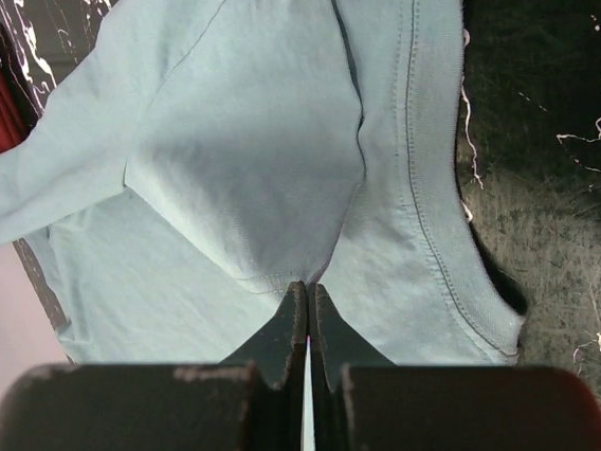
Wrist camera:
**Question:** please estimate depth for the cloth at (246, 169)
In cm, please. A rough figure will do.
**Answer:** 23 centimeters

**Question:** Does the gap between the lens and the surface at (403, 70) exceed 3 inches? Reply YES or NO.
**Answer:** YES

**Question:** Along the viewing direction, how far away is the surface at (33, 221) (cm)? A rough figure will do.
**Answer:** 45 centimeters

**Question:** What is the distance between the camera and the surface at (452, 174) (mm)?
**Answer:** 190 millimeters

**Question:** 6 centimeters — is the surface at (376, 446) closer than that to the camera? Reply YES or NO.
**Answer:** YES

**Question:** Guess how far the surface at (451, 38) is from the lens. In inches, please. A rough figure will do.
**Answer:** 7 inches

